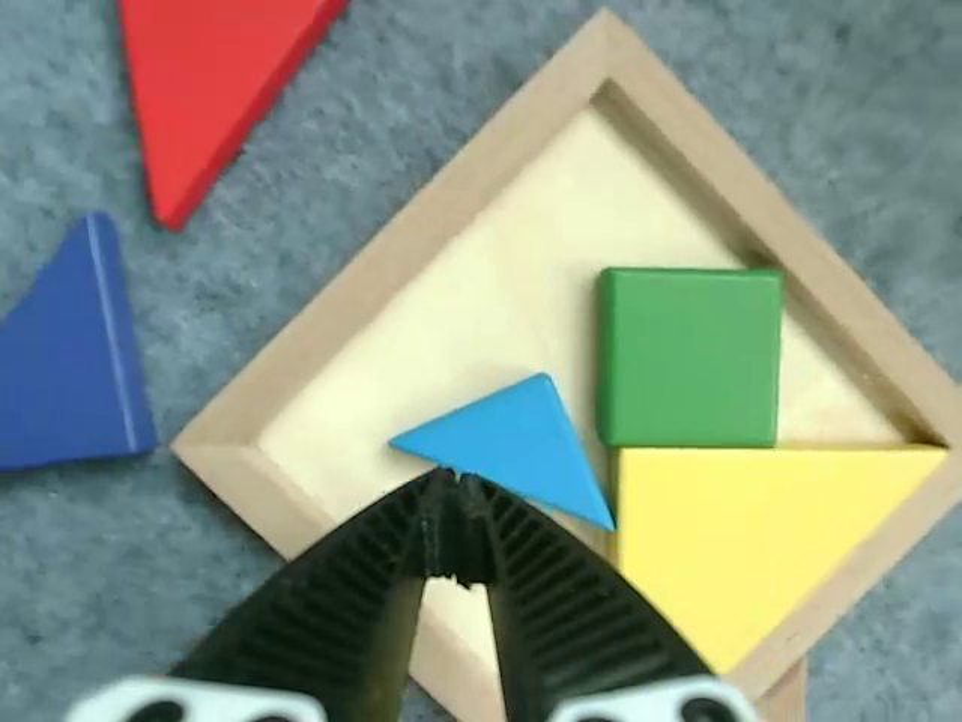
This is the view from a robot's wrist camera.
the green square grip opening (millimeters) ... 36
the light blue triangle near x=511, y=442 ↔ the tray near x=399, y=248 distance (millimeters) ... 44
